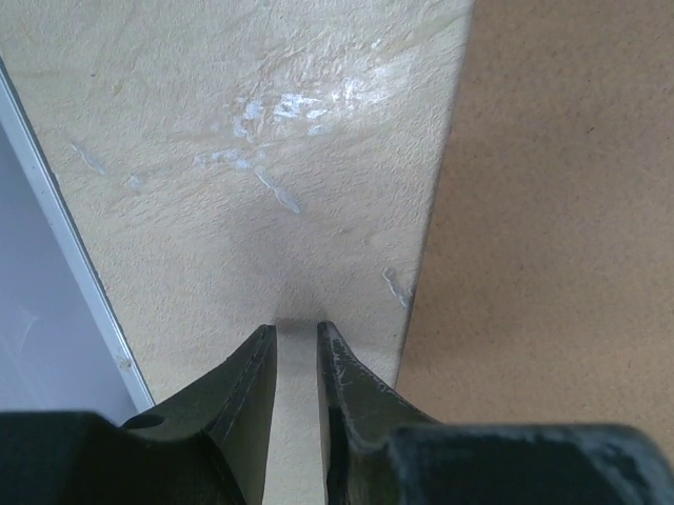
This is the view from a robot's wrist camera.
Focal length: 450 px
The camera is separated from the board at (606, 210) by 12.0cm.
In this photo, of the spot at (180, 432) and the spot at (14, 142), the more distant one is the spot at (14, 142).
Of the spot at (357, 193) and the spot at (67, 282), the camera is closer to the spot at (357, 193).
